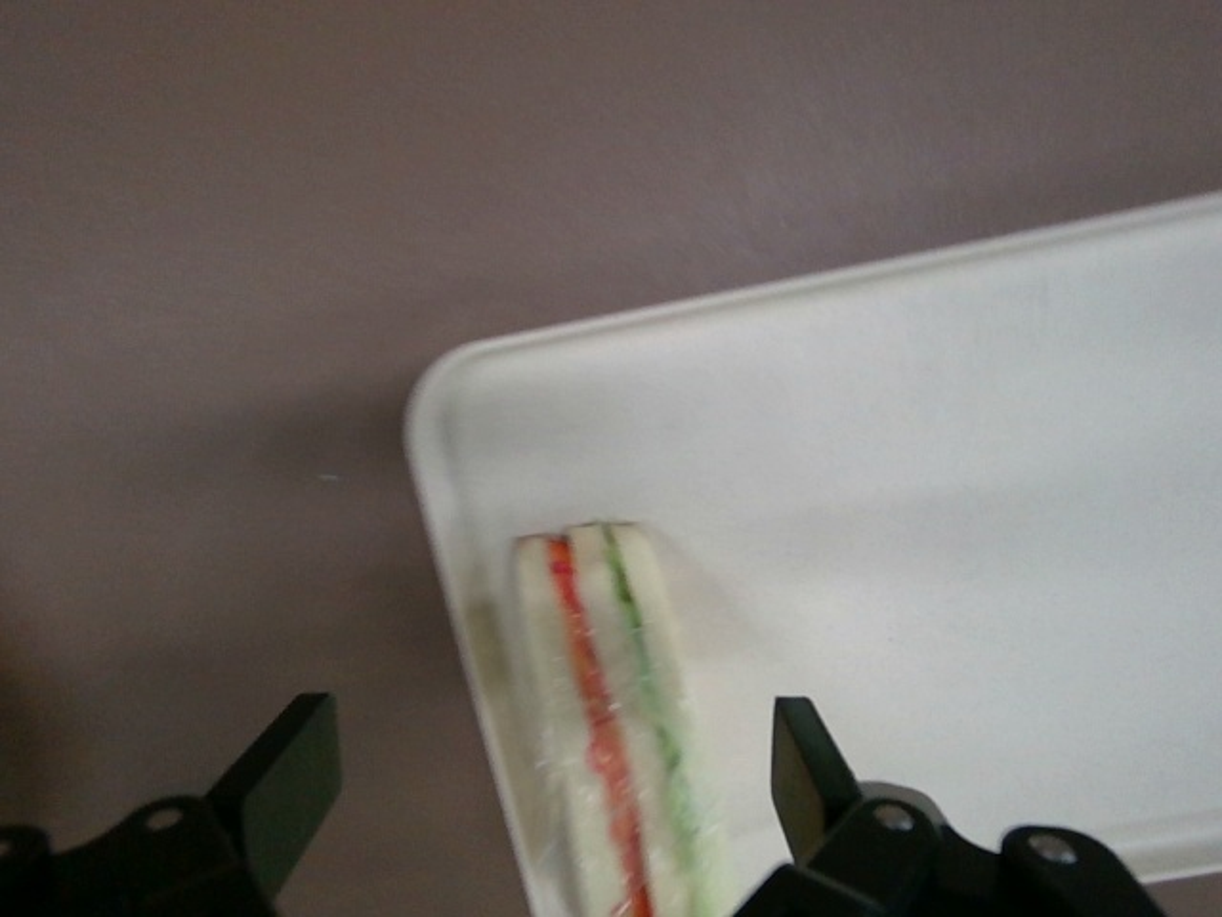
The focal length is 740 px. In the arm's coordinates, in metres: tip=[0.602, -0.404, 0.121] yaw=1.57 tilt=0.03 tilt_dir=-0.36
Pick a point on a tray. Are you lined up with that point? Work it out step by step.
Tray: at (923, 478)
Spot straight below the gripper: (583, 555)
Offset right in the picture ≈ 0.127 m
Offset up in the picture ≈ 0.025 m
Picture right, in the arm's axes = (cos(yaw), sin(yaw)) = (cos(1.57), sin(1.57)) = (0.001, 1.000)
Picture up, in the arm's axes = (-sin(yaw), cos(yaw)) = (-1.000, 0.001)
Move = offset right × picture right + offset up × picture up = 0.127 × (0.001, 1.000) + 0.025 × (-1.000, 0.001) = (-0.025, 0.127) m
Target = tip + move = (0.602, -0.404) + (-0.025, 0.127) = (0.577, -0.277) m
Distance to move = √((-0.025)² + 0.127²) = 0.129 m
Lined up (within 0.02 m)? 0.129 ≥ 0.02, so no
